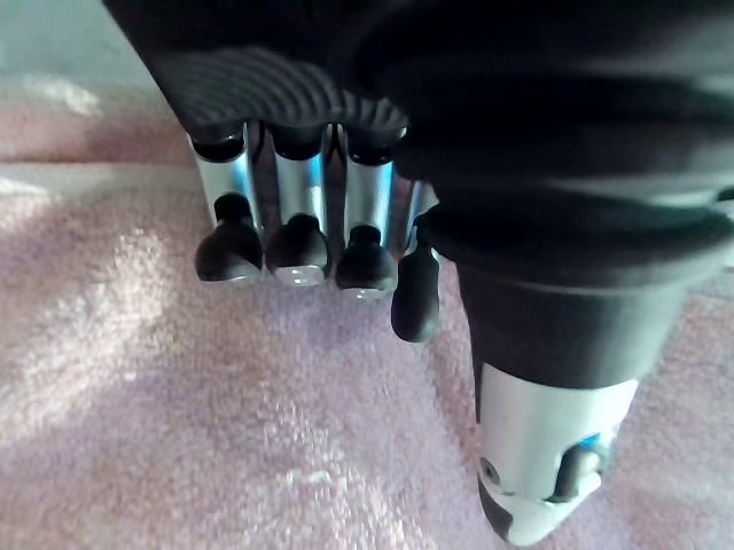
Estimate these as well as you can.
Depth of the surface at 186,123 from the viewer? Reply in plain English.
It's 8.7 cm away.

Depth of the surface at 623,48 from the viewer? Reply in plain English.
It's 4.0 cm away.

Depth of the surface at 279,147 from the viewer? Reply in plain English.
It's 10.7 cm away.

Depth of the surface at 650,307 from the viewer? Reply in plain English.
It's 5.5 cm away.

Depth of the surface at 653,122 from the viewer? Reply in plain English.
It's 4.4 cm away.

